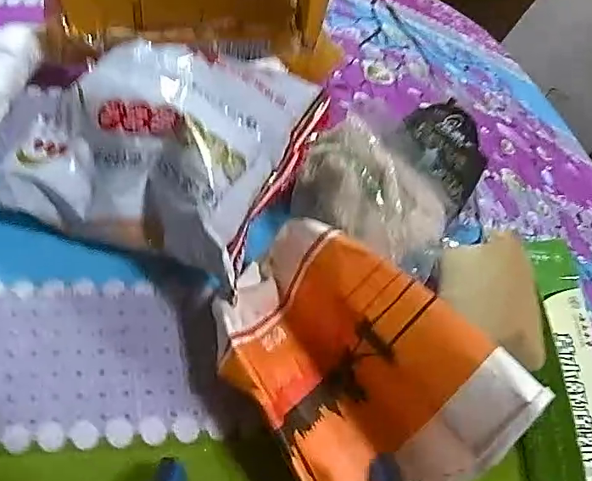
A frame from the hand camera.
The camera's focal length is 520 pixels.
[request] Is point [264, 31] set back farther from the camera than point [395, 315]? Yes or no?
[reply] Yes
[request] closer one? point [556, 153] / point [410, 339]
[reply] Point [410, 339]
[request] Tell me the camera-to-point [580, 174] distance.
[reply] Approximately 15.5 inches
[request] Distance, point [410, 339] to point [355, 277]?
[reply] Approximately 0.8 inches
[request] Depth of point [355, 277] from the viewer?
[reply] Approximately 5.2 inches
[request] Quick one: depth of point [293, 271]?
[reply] Approximately 5.5 inches
